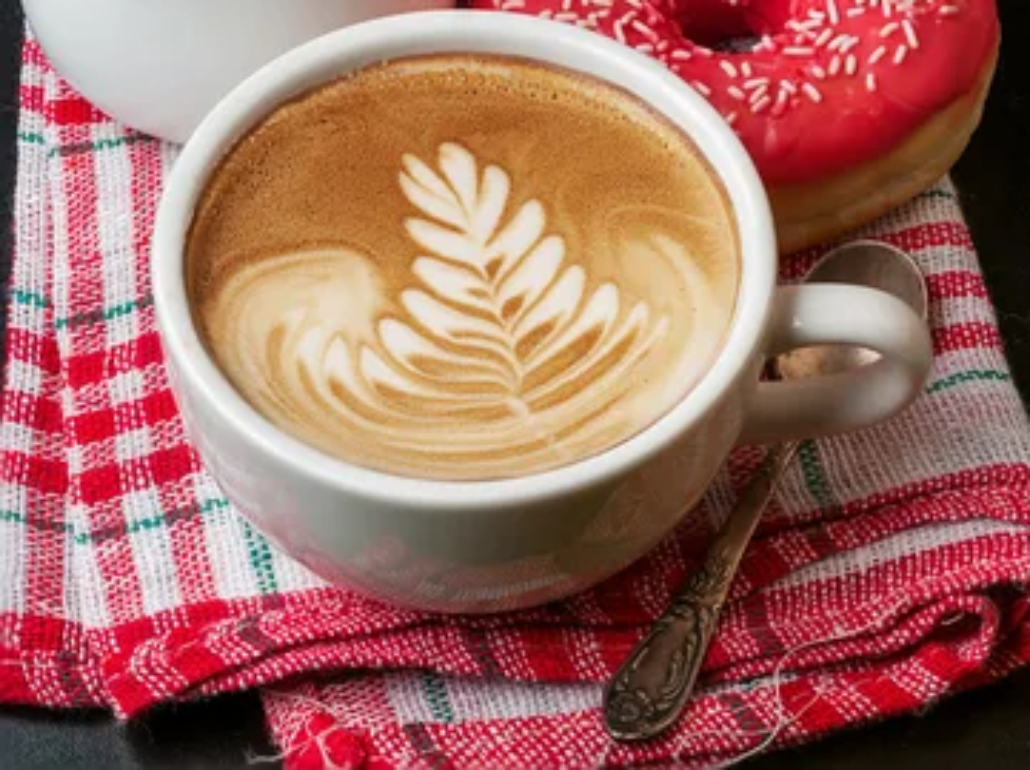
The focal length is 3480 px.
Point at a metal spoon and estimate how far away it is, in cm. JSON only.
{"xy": [709, 586], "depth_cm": 57.5}
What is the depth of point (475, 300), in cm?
54.9
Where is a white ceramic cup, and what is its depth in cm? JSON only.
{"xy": [569, 497], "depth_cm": 52.2}
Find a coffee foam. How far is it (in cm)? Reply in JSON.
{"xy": [466, 266], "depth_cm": 55.2}
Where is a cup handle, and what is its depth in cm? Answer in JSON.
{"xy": [840, 386], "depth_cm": 56.4}
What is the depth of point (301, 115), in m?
0.556
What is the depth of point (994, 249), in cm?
65.0
